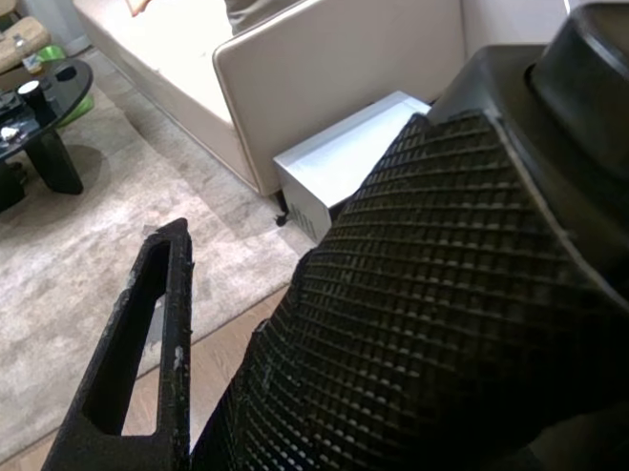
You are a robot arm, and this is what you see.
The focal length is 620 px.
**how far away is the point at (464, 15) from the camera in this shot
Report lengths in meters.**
2.142 meters

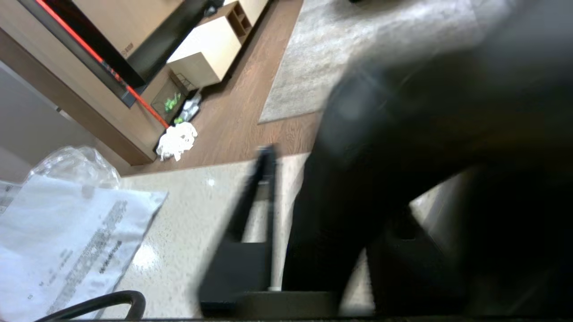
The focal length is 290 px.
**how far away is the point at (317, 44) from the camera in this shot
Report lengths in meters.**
2.481 meters

